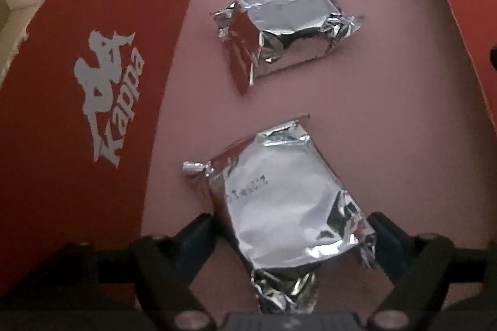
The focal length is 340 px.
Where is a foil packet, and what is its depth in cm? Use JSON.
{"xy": [289, 216], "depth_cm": 14.2}
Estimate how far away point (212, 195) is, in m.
0.153
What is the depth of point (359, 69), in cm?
21.4
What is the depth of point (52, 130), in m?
0.095
